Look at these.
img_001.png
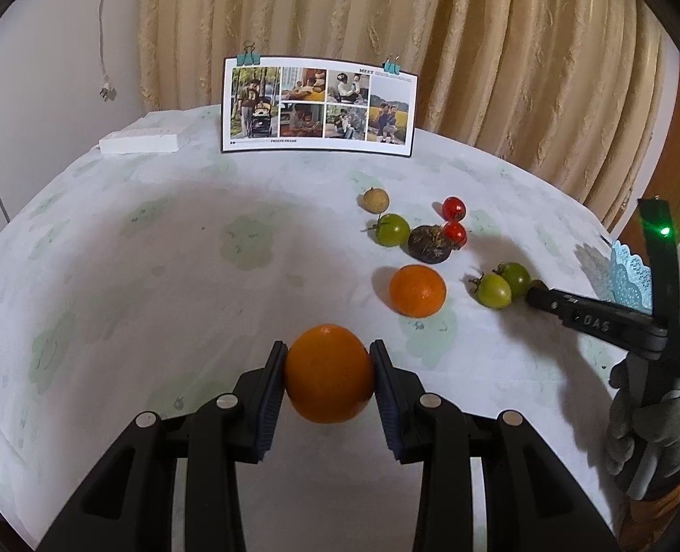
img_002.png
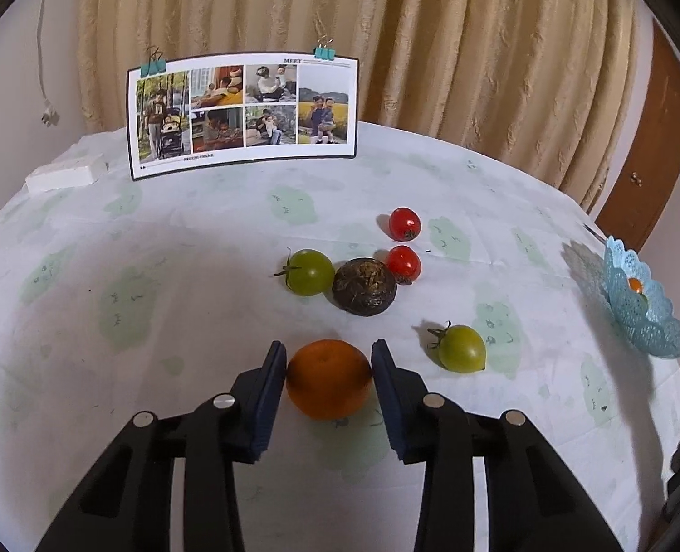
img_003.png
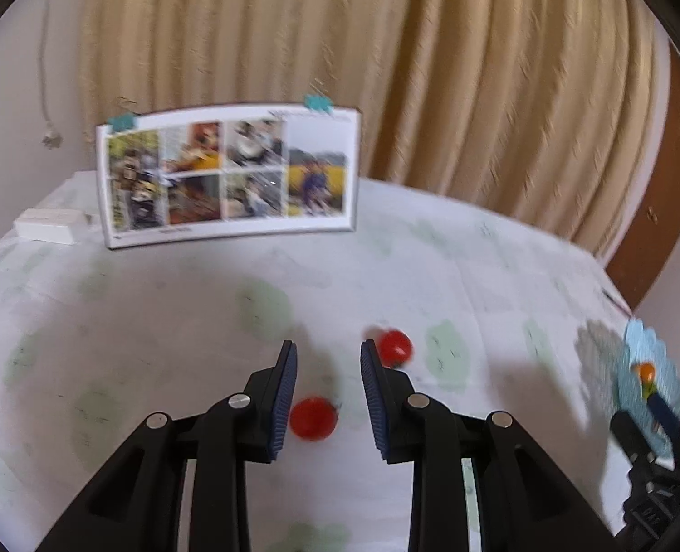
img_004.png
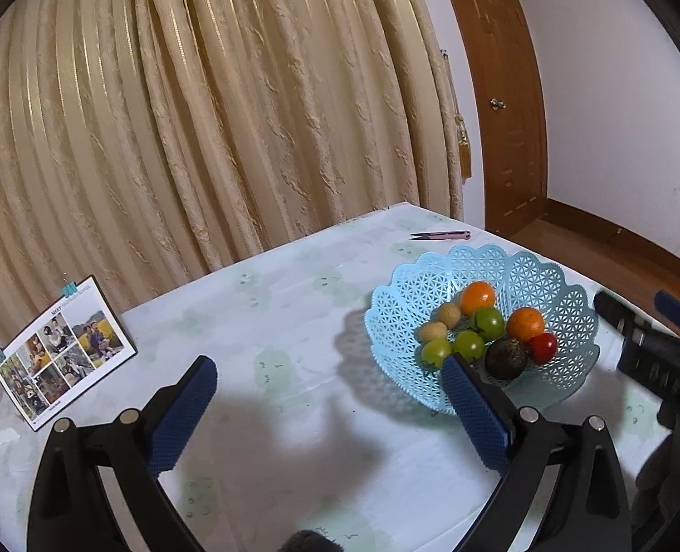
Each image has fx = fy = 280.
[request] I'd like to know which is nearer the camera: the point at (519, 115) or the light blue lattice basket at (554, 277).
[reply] The light blue lattice basket at (554, 277).
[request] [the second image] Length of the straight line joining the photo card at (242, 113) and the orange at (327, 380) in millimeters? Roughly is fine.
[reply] 309 mm.
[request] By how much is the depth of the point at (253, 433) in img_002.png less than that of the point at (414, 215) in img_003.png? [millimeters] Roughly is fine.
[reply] 320 mm.
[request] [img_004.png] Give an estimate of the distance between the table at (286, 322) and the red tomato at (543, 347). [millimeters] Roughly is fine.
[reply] 287 mm.
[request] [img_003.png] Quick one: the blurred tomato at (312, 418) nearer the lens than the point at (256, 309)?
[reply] Yes.
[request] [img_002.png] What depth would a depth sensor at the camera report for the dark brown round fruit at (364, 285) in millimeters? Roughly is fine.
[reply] 165 mm.
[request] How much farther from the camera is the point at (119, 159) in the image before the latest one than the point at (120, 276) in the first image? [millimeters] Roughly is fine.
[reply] 30 mm.
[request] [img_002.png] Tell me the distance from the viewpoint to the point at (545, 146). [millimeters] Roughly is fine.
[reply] 770 mm.
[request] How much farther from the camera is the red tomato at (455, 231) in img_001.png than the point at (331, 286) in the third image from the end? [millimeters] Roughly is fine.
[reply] 64 mm.
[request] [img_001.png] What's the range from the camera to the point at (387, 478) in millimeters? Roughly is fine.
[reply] 117 mm.
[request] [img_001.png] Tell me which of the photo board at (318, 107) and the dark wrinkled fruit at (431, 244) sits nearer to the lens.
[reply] The dark wrinkled fruit.
